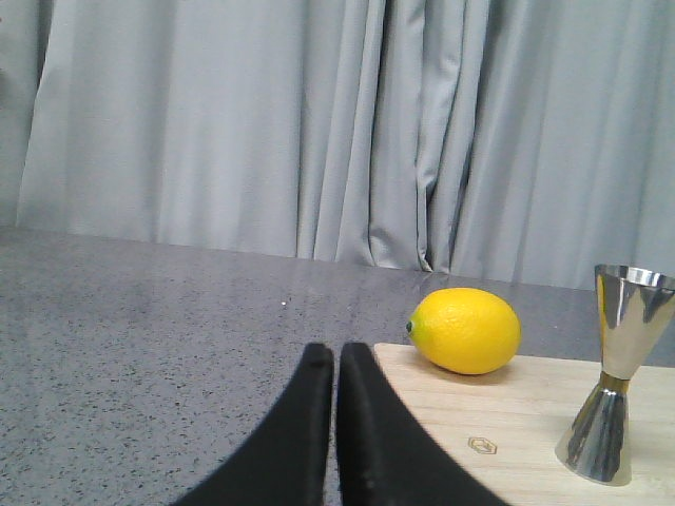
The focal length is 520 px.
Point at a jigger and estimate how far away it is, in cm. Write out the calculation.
Position in the image: (619, 374)
Opposite edges: (593, 481), (640, 268)
Size in pixels = sqrt((640 - 593)^2 + (481 - 268)^2) = 218 px
True size: about 12.4 cm
Distance = focal length * true size / size in pixels = 520 * 12.4 / 218 = 29.6 cm
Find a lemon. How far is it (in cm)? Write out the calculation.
Position in the image: (464, 330)
Opposite edges: (407, 331), (521, 331)
Size in pixels = 521 - 407 = 114 px
True size: about 8.6 cm
Distance = focal length * true size / size in pixels = 520 * 8.6 / 114 = 39.2 cm
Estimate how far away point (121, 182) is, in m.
0.708
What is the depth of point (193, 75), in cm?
70.8
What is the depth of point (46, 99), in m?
0.664
